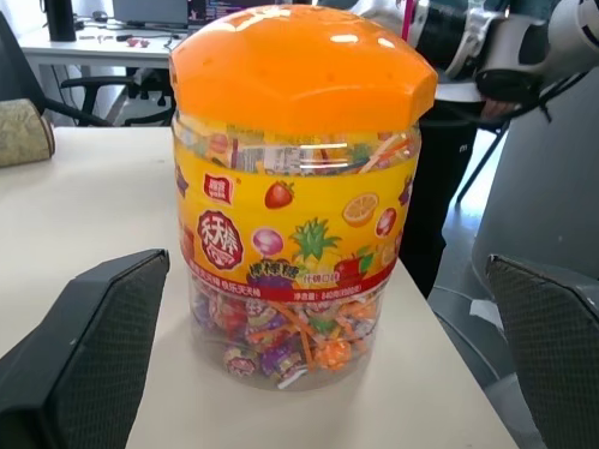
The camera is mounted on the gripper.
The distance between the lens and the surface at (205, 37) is 21.9 cm.
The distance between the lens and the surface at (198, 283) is 27.1 cm.
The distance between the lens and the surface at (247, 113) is 19.9 cm.
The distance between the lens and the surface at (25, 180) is 51.4 cm.
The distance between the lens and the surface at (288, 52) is 20.0 cm.
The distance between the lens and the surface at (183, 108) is 22.4 cm.
